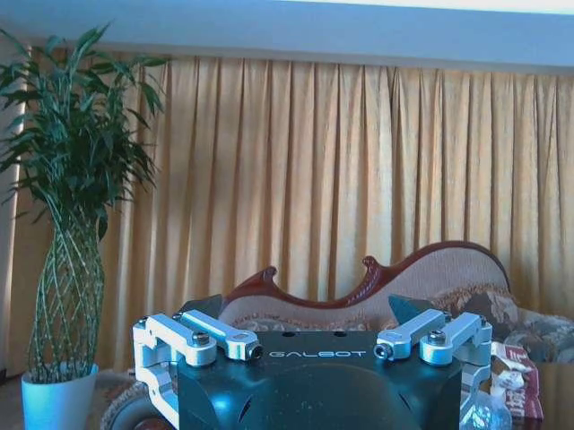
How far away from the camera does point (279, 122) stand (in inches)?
100.41

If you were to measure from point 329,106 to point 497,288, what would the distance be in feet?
5.292

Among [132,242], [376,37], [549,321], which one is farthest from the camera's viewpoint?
[132,242]

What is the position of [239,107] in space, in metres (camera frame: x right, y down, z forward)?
(-0.355, -0.818, 2.545)

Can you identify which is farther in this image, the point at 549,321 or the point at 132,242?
the point at 132,242

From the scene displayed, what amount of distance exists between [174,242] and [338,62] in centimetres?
175.1

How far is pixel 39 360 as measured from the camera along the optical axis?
1707 mm

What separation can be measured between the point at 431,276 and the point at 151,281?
5.983 ft

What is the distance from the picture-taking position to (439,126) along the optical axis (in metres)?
2.615

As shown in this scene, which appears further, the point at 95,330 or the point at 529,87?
the point at 529,87

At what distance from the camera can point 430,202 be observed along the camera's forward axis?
8.485ft

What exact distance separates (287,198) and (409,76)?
1.293 metres

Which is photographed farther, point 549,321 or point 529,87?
point 529,87

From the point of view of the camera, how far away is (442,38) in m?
2.071

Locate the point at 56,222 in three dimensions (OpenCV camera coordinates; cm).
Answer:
(-115.8, 1.2, 174.7)

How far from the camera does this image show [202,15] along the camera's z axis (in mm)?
1941

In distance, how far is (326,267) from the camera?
251.0cm

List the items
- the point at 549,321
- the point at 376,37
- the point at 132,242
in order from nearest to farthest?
1. the point at 549,321
2. the point at 376,37
3. the point at 132,242

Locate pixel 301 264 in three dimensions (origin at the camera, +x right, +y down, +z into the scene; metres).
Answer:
(0.096, 0.316, 2.499)

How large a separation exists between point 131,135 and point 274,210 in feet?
3.748

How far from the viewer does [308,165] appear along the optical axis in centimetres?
253.8

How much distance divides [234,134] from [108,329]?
1.620 metres

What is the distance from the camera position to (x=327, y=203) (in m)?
2.524
